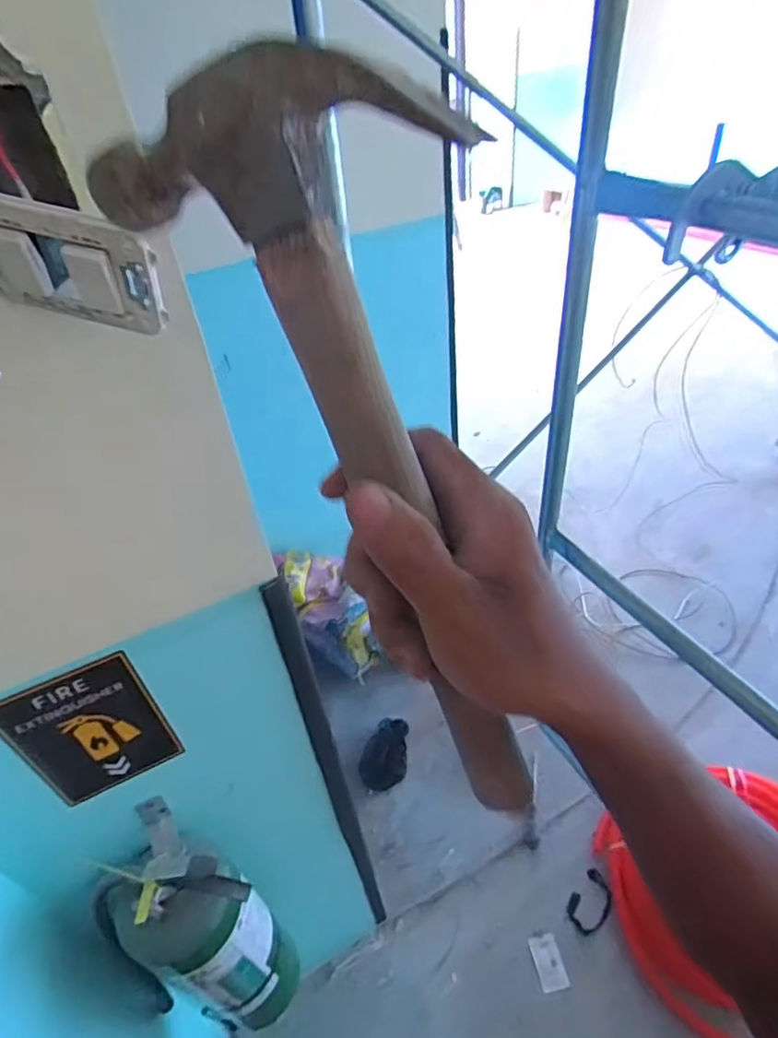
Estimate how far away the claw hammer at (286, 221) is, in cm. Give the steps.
Edges: (100, 149), (531, 820)
Physical size across the view ≈ 30.1 cm
Size in the image = √((531 - 100)² + (820 - 149)²) = 797 px
Focal length ≈ 570 px
Distance = focal length × physical size / size in the image = 570 × 30.1 / 797 = 21.5 cm
